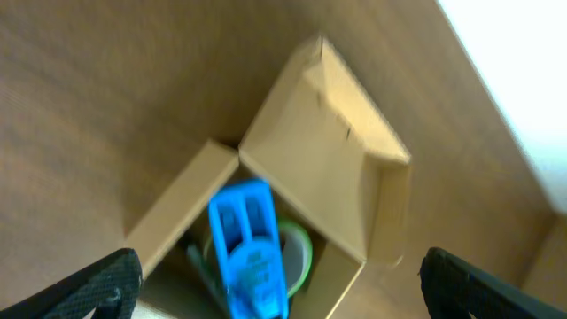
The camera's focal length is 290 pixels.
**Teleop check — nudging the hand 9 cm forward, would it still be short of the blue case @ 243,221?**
yep

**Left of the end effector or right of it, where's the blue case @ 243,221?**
left

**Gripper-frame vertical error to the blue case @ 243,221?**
down: 7.9 cm

